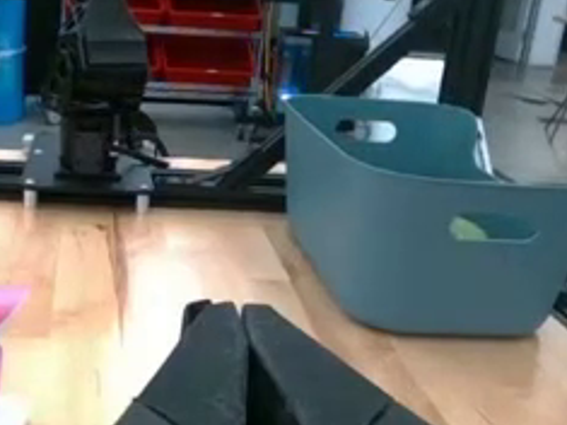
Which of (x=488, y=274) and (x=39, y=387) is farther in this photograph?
(x=488, y=274)

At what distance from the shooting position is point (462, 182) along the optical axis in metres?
0.513

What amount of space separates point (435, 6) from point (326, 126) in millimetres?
156

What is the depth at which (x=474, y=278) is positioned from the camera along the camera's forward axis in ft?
1.801

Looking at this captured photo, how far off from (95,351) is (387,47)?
1.425 feet

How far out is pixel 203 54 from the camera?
470.7 centimetres

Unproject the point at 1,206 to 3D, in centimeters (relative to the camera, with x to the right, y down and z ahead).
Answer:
(-26.7, -0.6, 71.0)

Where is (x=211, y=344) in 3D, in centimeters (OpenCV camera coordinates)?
(-0.9, 1.5, 9.1)

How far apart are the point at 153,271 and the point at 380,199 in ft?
0.652

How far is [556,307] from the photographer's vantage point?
0.634 metres

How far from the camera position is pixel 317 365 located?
0.086 metres

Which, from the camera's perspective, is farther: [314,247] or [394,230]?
[314,247]

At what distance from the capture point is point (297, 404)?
0.077m

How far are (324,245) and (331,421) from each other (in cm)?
54.4

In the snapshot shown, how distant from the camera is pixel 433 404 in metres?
0.486

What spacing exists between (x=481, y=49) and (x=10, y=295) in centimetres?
55.5

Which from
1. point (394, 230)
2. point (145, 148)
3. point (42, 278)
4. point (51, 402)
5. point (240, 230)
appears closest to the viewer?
point (51, 402)

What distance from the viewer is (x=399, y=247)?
0.533 meters

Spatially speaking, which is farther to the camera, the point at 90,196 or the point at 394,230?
the point at 90,196

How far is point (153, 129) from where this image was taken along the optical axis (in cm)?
81.7

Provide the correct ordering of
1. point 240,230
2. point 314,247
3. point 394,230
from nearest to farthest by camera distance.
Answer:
point 394,230
point 314,247
point 240,230

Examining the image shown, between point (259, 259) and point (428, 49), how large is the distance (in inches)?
11.21

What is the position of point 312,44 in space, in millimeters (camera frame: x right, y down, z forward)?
(122, -787, 3720)
